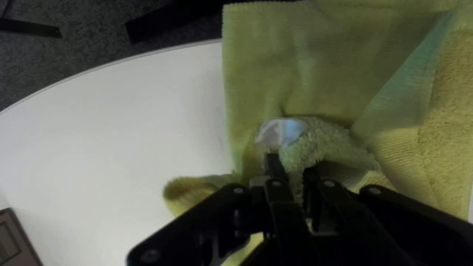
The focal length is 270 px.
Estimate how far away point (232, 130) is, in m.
0.171
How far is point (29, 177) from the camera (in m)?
0.272
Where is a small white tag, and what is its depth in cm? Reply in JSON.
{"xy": [281, 130], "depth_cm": 15.2}
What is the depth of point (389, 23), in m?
0.137
